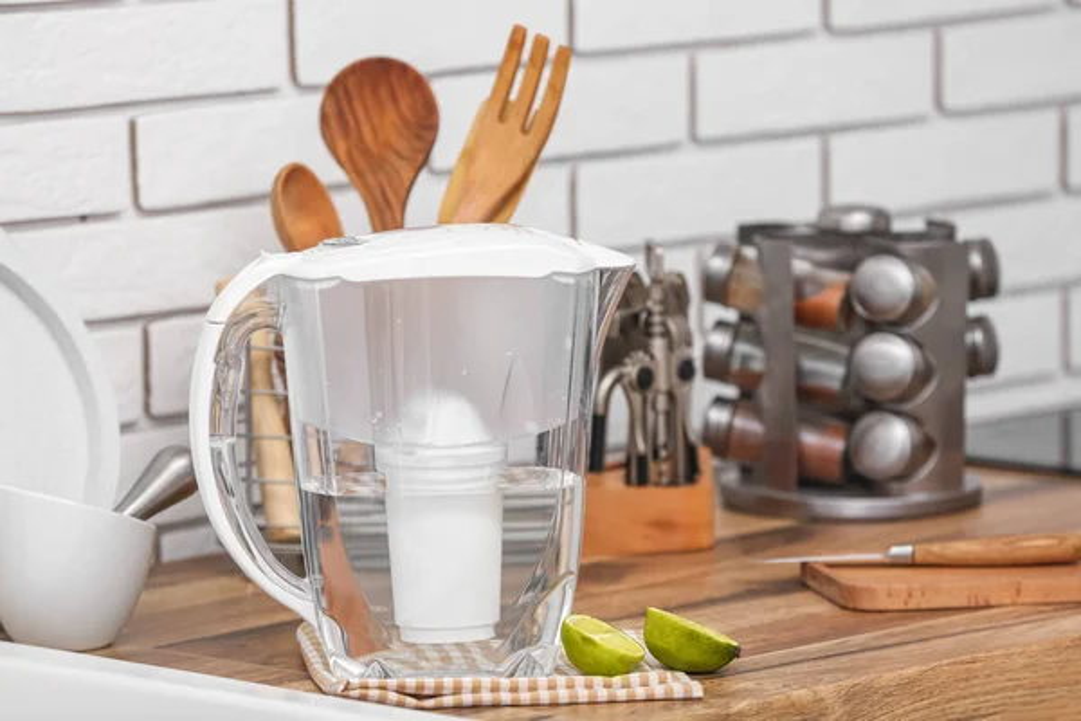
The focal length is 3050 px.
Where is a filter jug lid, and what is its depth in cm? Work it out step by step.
Position in the image: (453, 255)
Opposite edges: (283, 269), (629, 258)
Span in the image = sqrt((629 - 283)^2 + (269 - 258)^2) = 346 px
Real span: about 19.2 cm
Depth = focal length * real span / span in the image = 3050 * 19.2 / 346 = 169.2 cm
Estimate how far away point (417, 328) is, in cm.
169.3
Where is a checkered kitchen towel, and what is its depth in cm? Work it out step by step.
Position in the image: (499, 685)
Opposite edges: (312, 678), (701, 693)
Span in the image = sqrt((701 - 312)^2 + (693 - 678)^2) = 389 px
Real span: about 21.6 cm
Depth = focal length * real span / span in the image = 3050 * 21.6 / 389 = 169.4 cm
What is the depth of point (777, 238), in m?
2.198
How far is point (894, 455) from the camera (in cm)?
217.4
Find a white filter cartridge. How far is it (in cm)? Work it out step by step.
Position in the image: (445, 532)
Opposite edges: (444, 397), (445, 642)
Span in the image = sqrt((445 - 444)^2 + (642 - 397)^2) = 245 px
Real span: about 13.8 cm
Depth = focal length * real span / span in the image = 3050 * 13.8 / 245 = 171.8 cm
